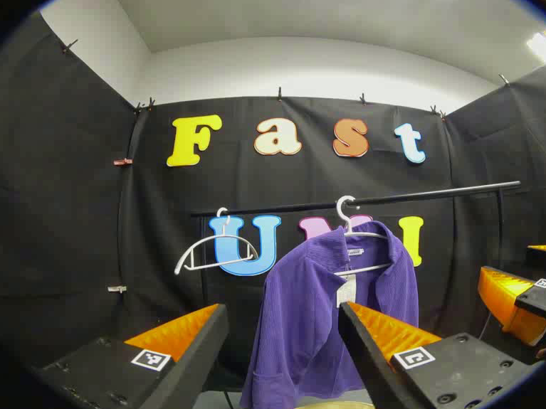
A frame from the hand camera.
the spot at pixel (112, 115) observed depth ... 88.3 cm
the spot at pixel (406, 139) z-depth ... 107.4 cm
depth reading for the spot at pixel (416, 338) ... 7.9 cm
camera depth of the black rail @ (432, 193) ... 37.7 cm
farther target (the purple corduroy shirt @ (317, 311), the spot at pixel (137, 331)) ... The spot at pixel (137, 331)
